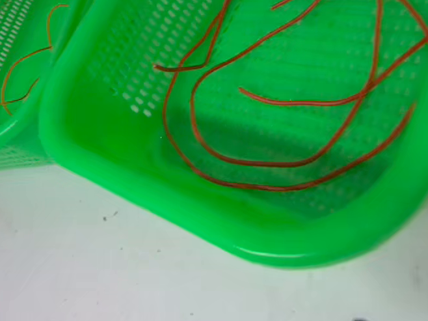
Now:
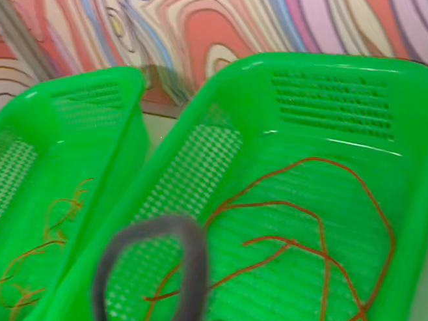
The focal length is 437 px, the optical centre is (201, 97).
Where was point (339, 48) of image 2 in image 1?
out of view
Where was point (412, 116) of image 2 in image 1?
out of view
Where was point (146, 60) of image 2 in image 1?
out of view
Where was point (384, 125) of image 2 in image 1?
out of view
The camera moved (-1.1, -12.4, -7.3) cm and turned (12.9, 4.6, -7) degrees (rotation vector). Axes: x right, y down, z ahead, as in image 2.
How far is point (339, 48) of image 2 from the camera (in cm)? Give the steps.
Match in image 1: out of view, so can't triangulate
Estimated depth ≈ 48.1 cm
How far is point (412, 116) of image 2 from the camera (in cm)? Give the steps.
Match in image 1: out of view, so can't triangulate
Estimated depth ≈ 43.2 cm
